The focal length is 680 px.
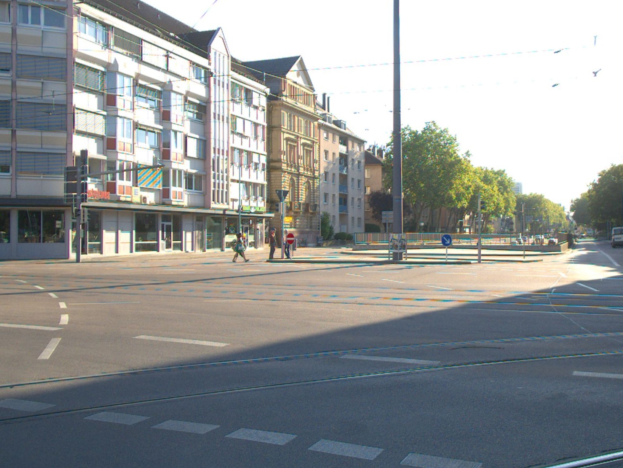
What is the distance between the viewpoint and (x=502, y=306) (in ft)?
46.9

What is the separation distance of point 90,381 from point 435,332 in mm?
5401

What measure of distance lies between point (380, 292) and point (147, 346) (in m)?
9.64

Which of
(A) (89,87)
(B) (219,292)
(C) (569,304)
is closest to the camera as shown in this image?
(C) (569,304)

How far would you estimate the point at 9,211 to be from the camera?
148 ft

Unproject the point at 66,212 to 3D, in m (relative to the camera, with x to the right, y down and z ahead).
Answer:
(-16.25, -1.37, 46.12)

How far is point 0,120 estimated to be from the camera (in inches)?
1738

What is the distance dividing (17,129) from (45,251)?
7640mm

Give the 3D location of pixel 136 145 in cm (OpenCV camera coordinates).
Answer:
(-1331, -644, 5254)

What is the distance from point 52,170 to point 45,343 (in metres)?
38.3

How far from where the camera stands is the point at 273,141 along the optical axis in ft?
255

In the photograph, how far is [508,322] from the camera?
37.7 feet

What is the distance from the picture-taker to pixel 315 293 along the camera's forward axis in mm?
17813

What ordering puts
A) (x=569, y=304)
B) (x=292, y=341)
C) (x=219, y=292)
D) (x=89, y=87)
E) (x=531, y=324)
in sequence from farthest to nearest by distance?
(x=89, y=87) > (x=219, y=292) > (x=569, y=304) > (x=531, y=324) > (x=292, y=341)

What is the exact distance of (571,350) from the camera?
8.80 meters

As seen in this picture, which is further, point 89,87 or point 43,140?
point 89,87

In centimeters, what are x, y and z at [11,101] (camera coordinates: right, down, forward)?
(-1908, -804, 4433)

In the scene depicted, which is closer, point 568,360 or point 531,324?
point 568,360

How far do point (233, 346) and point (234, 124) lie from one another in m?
58.7

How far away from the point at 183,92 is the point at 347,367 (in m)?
52.5

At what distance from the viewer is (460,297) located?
1619 cm

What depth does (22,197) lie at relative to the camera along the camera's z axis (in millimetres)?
44078

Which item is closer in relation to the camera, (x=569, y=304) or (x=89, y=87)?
(x=569, y=304)
